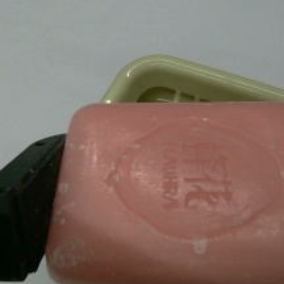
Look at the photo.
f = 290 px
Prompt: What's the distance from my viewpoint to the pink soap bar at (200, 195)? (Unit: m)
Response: It's about 0.070 metres away.

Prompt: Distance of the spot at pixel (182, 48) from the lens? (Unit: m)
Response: 0.174 metres.

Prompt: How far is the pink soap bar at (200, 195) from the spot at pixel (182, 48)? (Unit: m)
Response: ~0.127 metres

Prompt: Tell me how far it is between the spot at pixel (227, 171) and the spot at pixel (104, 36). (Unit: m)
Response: It comes to 0.147 metres.

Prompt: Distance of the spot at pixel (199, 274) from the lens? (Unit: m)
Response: Roughly 0.064 metres.

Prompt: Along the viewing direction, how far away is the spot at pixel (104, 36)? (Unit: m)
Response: That's 0.188 metres.

